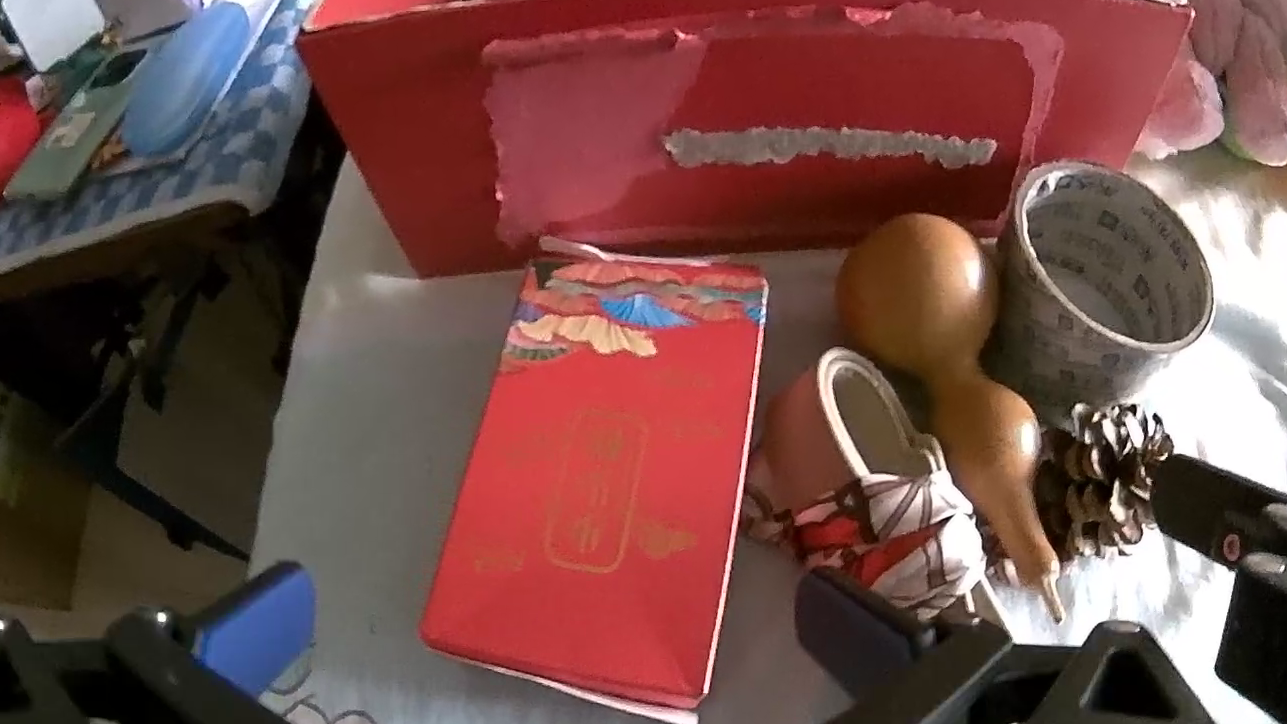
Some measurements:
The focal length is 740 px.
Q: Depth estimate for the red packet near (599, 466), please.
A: 21.5 cm
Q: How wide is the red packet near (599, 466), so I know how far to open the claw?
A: 8.1 cm
